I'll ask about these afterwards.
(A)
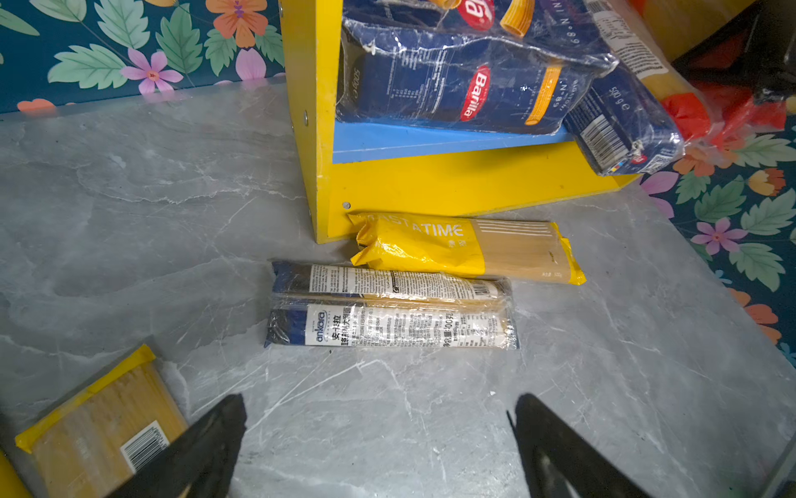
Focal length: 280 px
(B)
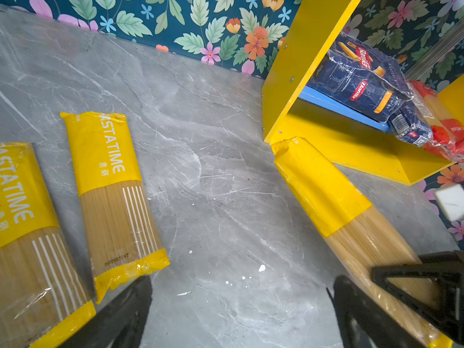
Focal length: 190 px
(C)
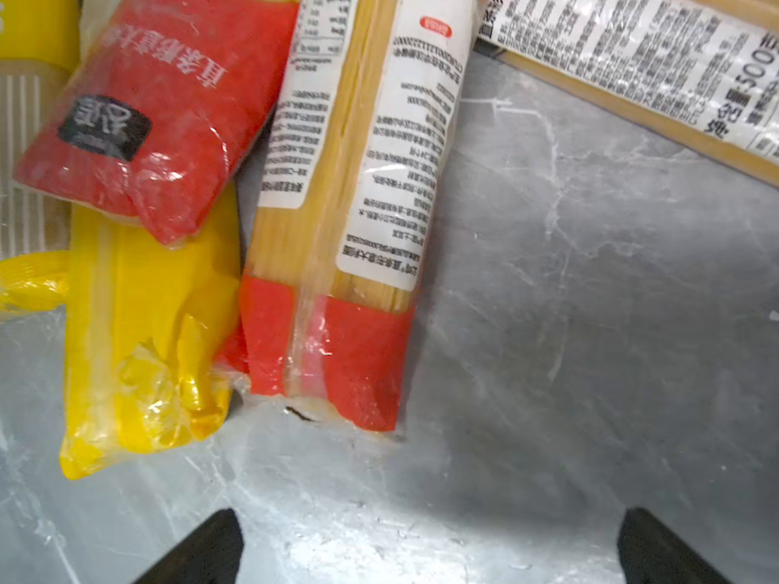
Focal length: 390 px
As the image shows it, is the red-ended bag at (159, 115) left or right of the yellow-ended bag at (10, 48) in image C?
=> Right.
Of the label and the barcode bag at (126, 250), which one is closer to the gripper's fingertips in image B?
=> The barcode bag.
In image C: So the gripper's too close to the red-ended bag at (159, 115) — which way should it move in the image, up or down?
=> Down.
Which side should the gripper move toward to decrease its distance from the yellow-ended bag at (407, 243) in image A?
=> Right.
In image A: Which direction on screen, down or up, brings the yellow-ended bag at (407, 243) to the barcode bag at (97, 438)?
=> Down.
